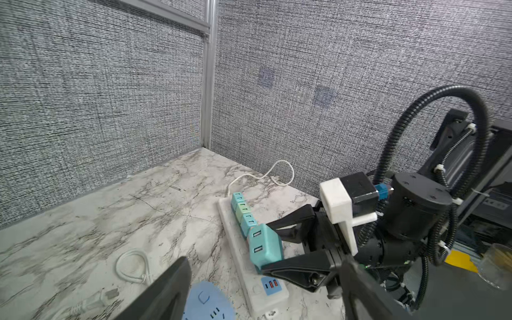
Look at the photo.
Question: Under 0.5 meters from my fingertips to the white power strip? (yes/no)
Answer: yes

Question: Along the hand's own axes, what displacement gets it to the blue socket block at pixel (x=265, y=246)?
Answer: right by 0.004 meters, down by 0.082 meters and forward by 0.078 meters

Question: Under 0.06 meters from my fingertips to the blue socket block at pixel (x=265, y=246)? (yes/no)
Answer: no

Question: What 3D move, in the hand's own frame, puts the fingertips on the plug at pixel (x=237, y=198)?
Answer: left by 0.066 meters, down by 0.215 meters and forward by 0.335 meters

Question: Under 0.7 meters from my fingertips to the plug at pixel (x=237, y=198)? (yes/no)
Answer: yes

